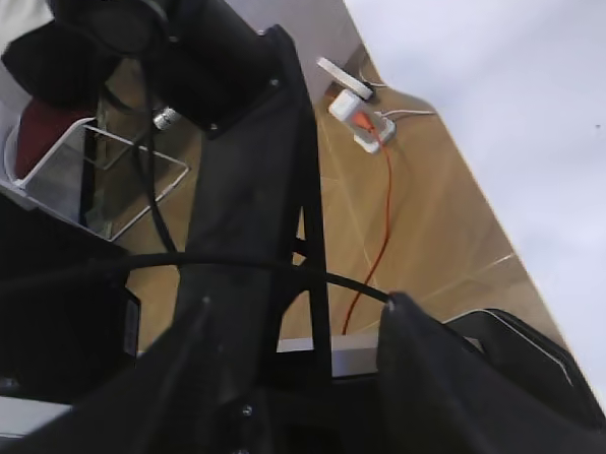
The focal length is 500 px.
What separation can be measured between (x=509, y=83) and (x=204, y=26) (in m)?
0.228

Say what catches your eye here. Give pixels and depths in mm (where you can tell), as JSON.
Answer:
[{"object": "power strip", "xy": [353, 109], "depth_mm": 1281}, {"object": "orange cable", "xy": [388, 217]}]

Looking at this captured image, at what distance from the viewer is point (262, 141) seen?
1.413 feet

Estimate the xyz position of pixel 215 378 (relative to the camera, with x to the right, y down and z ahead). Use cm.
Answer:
(-2.0, 3.4, 11.6)

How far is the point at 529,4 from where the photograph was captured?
0.329 metres

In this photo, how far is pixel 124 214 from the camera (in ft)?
7.647

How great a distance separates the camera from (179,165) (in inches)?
78.39

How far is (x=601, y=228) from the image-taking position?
256mm

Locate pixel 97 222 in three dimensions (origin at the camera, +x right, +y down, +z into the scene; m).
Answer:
(-1.020, -0.021, 2.481)

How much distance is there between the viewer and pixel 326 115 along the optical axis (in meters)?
1.571

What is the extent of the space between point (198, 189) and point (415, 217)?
0.852m

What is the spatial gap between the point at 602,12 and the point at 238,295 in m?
0.324

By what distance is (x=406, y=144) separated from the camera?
132.7cm

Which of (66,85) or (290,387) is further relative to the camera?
(66,85)

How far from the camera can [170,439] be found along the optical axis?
83mm

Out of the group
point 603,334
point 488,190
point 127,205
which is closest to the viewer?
point 603,334

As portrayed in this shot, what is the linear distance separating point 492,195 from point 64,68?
6.347ft

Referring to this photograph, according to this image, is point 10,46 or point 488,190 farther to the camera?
point 10,46
